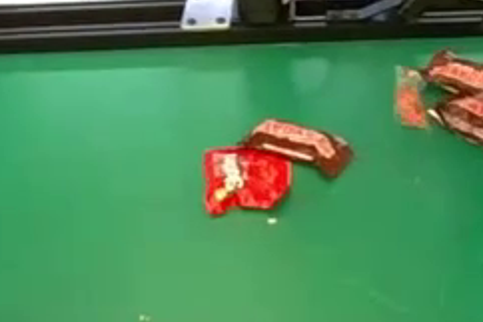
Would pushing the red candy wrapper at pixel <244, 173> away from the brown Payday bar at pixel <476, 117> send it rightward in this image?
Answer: No.
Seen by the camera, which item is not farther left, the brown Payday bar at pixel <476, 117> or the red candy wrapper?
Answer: The brown Payday bar.
